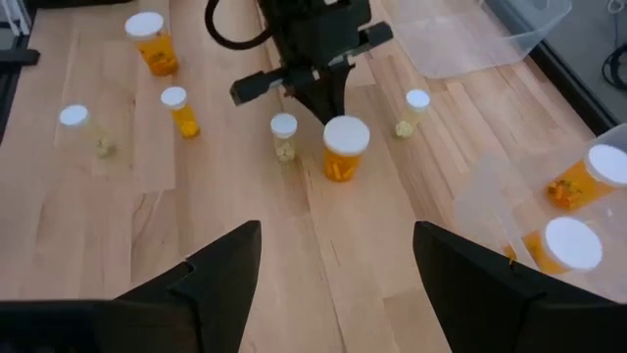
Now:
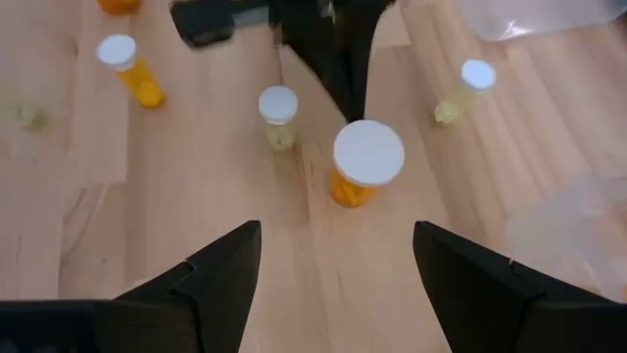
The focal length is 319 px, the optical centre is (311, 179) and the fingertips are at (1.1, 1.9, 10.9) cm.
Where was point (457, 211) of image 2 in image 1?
[417, 196]
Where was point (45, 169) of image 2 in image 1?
[117, 182]
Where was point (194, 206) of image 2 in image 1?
[225, 202]
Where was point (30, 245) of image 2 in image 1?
[109, 235]
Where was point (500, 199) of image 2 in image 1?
[447, 186]
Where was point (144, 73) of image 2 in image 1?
[188, 112]
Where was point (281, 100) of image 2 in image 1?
[286, 122]
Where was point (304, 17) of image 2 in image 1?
[304, 80]
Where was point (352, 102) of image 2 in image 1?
[334, 114]
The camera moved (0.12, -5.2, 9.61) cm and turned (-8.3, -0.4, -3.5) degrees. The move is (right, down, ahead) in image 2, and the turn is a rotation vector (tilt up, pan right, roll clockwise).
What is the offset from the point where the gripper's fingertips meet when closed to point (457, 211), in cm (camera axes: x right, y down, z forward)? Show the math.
In image 1: (417, 196)
Lens distortion: small
Without the rotation = (417, 196) rotated by (8.3, 0.4, 3.5) degrees = (420, 156)
Shift in y = 156 − 211 = -55 px
Pixels from centre = 156 − 179 = -23 px
Depth = (focal length × move down − pixels from centre × move ahead) ÷ shift = (319 × (-5.2) − (-23) × 9.61) ÷ (-55) = (-1658.8 − (-221.03)) ÷ (-55) = -1437.77 ÷ (-55) = 26.1 cm
Right of the camera = (x − centre x) × depth ÷ focal length = (457 − 311) × 26.1 ÷ 319 = 11.9 cm
Down from the camera = (y − centre y) × depth ÷ focal length = (211 − 179) × 26.1 ÷ 319 = 2.6 cm
Offset = (right, down, depth) − fingertips = (11.9, 2.6, 26.1) − (1.1, 1.9, 10.9) = (10.8, 0.7, 15.2) cm
Would closing now pinch that exact spot? no
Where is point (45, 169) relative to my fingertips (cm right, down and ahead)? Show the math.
In image 1: (117, 182)
Lens distortion: small
Without the rotation = (117, 182) rotated by (8.3, 0.4, 3.5) degrees = (119, 124)
Shift in x = 119 − 45 = 74 px
Pixels from centre = 119 − 311 = -192 px
Depth = (focal length × move right − pixels from centre × move ahead) ÷ shift = (319 × 0.12 − (-192) × 9.61) ÷ 74 = (38.28 − (-1845.12)) ÷ 74 = 1883.4 ÷ 74 = 25.5 cm
Right of the camera ≈ -21.6 cm
Down from the camera ≈ -0.9 cm
Offset = (right, down, depth) − fingertips = (-21.6, -0.9, 25.5) − (1.1, 1.9, 10.9) = (-22.7, -2.8, 14.6) cm
Would closing now pinch that exact spot? no
